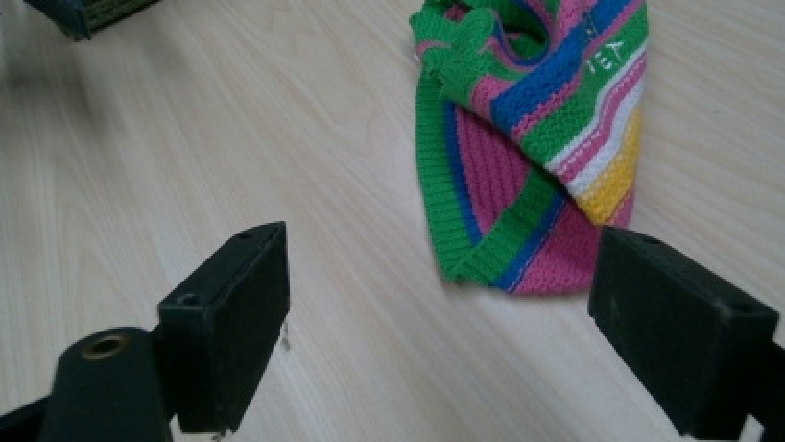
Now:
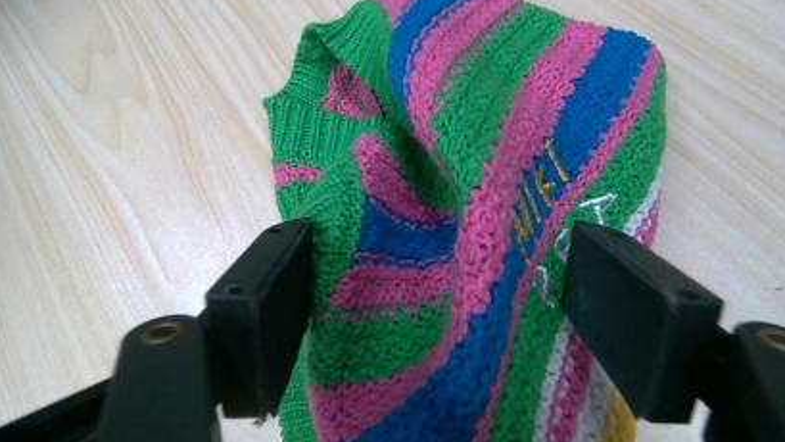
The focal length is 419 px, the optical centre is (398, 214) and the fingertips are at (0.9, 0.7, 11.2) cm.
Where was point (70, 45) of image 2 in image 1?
[257, 7]
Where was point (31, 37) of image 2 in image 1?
[229, 3]
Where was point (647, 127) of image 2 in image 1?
[637, 19]
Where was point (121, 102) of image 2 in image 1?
[296, 35]
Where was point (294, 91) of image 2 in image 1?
[425, 15]
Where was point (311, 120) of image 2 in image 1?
[438, 23]
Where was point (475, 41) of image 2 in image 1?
out of view
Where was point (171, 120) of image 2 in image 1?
[332, 42]
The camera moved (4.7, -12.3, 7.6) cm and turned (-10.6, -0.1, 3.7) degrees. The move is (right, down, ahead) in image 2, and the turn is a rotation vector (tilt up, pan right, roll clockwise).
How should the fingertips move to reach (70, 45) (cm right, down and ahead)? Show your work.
Match in image 1: (257, 7)
Lens distortion: small
With the camera's turn undone = (257, 7) rotated by (10.6, 0.1, -3.7) degrees = (224, -89)
Disparity in x = 224 − 70 = 154 px
Pixels from centre = 224 − 398 = -174 px
Depth = (focal length × move right − pixels from centre × move ahead) / disparity = (419 × 4.7 − (-174) × 7.6) / 154 = (1969.3 − (-1322.4)) / 154 = 3291.7 / 154 = 21.4 cm
Right of the camera ≈ -17.0 cm
Down from the camera ≈ -8.8 cm
Offset = (right, down, depth) − fingertips = (-17.0, -8.8, 21.4) − (0.9, 0.7, 11.2) = (-17.9, -9.5, 10.2) cm
Between the fingers? no
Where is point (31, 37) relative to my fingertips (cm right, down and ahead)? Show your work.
Match in image 1: (229, 3)
Lens distortion: small
With the camera's turn undone = (229, 3) rotated by (10.6, 0.1, -3.7) degrees = (192, -92)
Disparity in x = 192 − 31 = 161 px
Pixels from centre = 192 − 398 = -206 px
Depth = (focal length × move right − pixels from centre × move ahead) / disparity = (419 × 4.7 − (-206) × 7.6) / 161 = (1969.3 − (-1565.6)) / 161 = 3534.9 / 161 = 22.0 cm
Right of the camera ≈ -19.4 cm
Down from the camera ≈ -9.4 cm
Offset = (right, down, depth) − fingertips = (-19.4, -9.4, 22.0) − (0.9, 0.7, 11.2) = (-20.3, -10.1, 10.8) cm
Between the fingers? no
